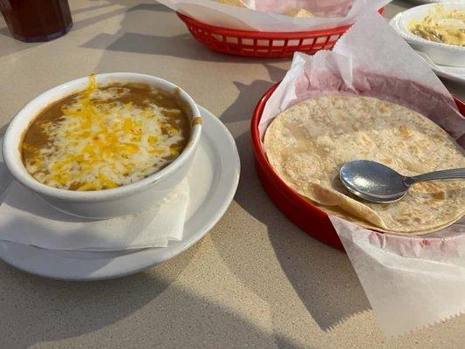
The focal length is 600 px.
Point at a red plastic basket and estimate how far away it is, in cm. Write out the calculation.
Position in the image: (287, 194)
Opposite edges: (250, 124), (343, 249)
Span in the image = √((343 - 250)² + (249 - 124)²) = 156 px
Real span ≈ 13.4 cm
Depth = focal length × real span / span in the image = 600 × 13.4 / 156 = 51.5 cm
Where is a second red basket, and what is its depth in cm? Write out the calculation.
Position in the image: (262, 40)
Opposite edges: (194, 37), (380, 12)
Span in the image = √((380 - 194)² + (37 - 12)²) = 188 px
Real span ≈ 22.0 cm
Depth = focal length × real span / span in the image = 600 × 22.0 / 188 = 70.2 cm
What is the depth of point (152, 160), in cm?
49.9
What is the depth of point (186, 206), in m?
0.501
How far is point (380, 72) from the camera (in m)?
0.647
